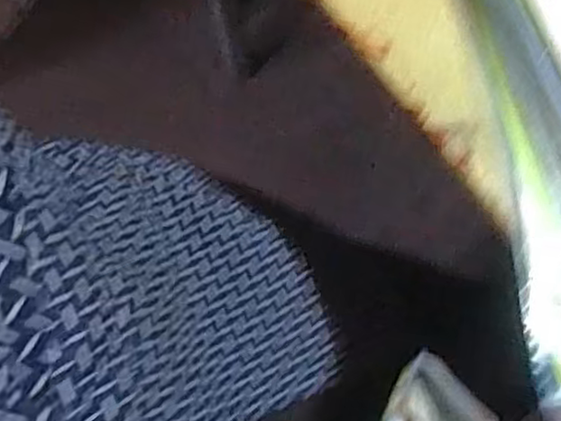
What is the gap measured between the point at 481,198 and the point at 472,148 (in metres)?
0.02

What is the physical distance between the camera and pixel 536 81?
11.71 inches

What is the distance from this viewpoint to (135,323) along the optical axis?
1.223ft

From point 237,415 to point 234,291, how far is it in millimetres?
77

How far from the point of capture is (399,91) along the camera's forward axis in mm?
322

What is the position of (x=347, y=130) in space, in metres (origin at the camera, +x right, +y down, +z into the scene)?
(0.123, -0.144, 1.199)

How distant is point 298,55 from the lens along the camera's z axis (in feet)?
3.82

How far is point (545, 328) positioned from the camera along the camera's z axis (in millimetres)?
273

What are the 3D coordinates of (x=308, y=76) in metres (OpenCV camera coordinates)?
(0.053, -0.235, 1.177)

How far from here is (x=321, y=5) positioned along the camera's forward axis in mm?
346

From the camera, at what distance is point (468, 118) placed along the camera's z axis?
31.3 cm

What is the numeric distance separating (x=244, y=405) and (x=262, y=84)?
850mm

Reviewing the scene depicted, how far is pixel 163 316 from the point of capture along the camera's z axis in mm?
390

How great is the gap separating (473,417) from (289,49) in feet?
3.13

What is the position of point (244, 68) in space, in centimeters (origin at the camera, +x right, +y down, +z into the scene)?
(-5.7, -25.0, 120.0)

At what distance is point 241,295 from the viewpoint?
0.45 meters

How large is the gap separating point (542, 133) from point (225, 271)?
0.23 m
